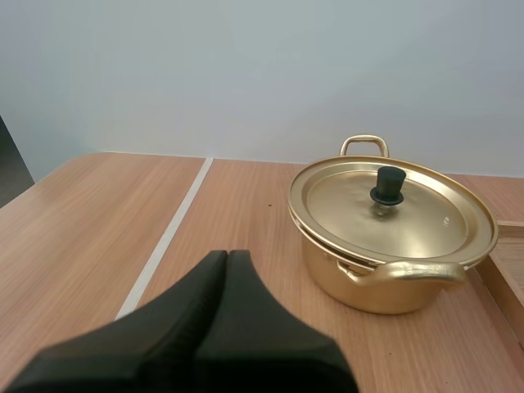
Q1. Check whether the width of the black knob near x=389, y=184 is under 5.2 centimeters. (Y/N)
A1. Y

Q2. Tell me: the loop handle near x=405, y=273 or the black knob near x=389, y=184, which is nearer the camera?
A2. the loop handle

Q3. What's the distance to the wooden table near x=83, y=237 from the camera position?
A3. 35.2 centimeters

